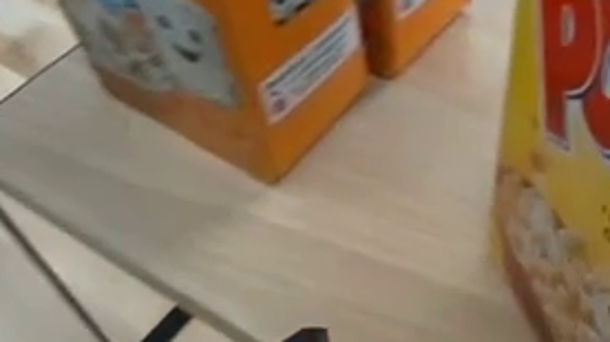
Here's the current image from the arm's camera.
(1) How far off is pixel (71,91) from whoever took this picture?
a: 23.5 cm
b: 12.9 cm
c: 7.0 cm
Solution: a
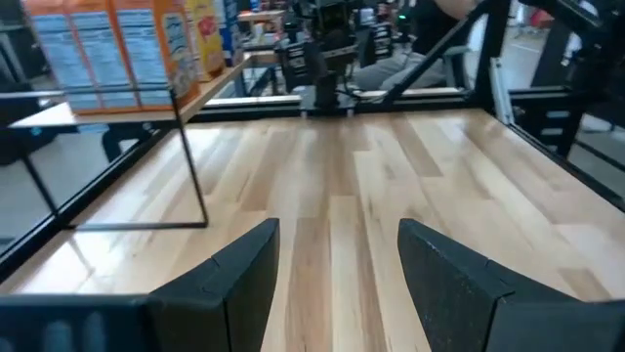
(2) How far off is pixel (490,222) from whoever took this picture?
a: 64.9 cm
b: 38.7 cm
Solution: b
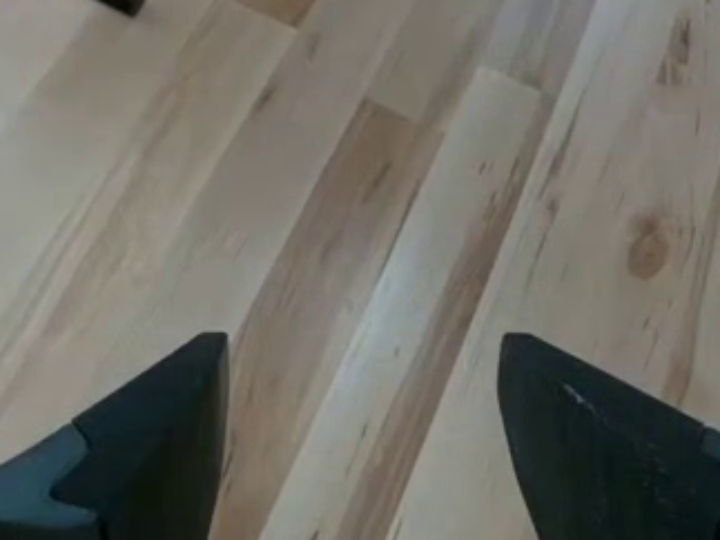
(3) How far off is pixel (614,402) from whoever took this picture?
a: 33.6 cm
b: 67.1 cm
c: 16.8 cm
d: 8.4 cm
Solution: d
